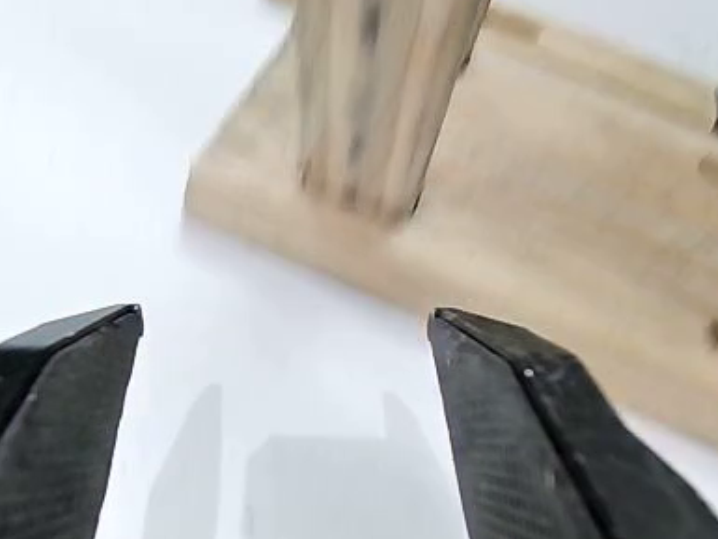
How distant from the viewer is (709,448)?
19.6cm

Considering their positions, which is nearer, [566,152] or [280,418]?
[280,418]

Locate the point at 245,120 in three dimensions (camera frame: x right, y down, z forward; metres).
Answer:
(-0.039, -0.051, 0.192)

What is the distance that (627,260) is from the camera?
0.652 ft

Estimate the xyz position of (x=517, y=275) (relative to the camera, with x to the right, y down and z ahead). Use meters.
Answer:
(0.049, 0.002, 0.182)

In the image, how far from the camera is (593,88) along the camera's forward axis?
260 millimetres

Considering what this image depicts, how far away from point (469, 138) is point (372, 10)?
0.327ft

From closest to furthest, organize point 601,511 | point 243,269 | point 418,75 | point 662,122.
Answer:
point 601,511
point 418,75
point 243,269
point 662,122

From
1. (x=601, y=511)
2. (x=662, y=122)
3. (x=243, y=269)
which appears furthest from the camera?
(x=662, y=122)

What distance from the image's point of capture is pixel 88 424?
0.247 feet

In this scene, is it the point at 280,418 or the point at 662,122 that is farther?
the point at 662,122

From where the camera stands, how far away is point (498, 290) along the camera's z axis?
0.18 m

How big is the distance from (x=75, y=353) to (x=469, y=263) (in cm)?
13.1

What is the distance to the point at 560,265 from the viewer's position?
0.621 feet

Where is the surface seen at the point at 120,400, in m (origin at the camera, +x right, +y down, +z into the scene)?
(-0.041, 0.022, 0.092)

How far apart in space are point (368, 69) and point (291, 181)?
54mm

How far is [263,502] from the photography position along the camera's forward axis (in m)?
0.15

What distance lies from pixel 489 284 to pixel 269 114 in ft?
0.31

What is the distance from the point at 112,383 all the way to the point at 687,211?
0.21 meters

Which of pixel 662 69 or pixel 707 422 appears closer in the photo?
pixel 707 422

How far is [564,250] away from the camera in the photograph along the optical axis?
0.636ft

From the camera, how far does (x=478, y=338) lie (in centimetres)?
8.3

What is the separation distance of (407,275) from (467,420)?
98mm
